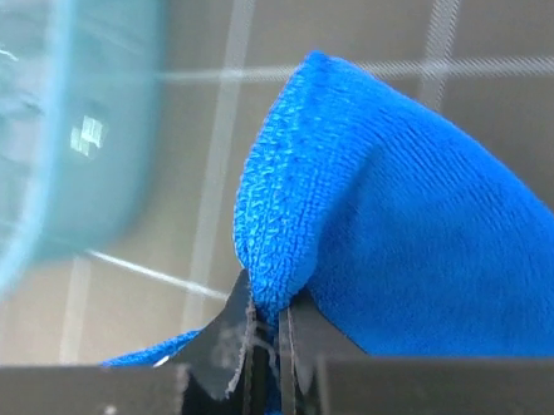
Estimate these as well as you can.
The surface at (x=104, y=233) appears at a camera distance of 0.283 meters.
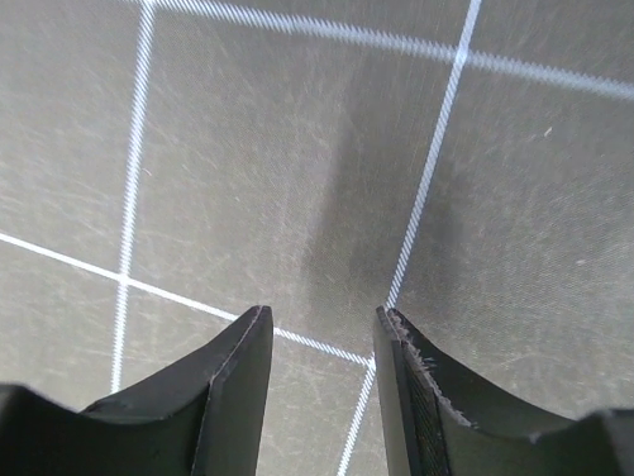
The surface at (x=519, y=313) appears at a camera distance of 0.162 meters.
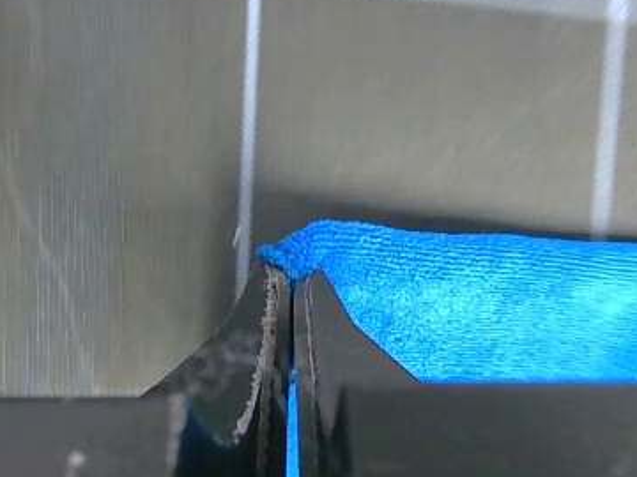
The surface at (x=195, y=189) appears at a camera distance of 0.173 meters.
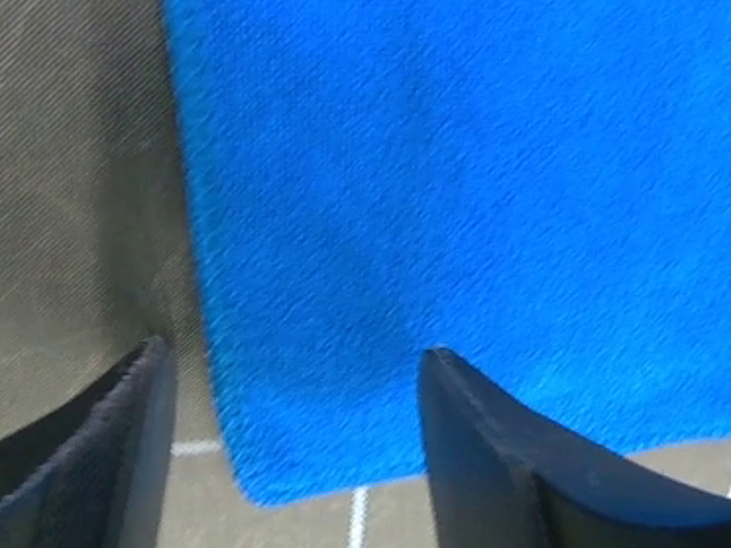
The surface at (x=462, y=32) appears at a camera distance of 0.142 meters.
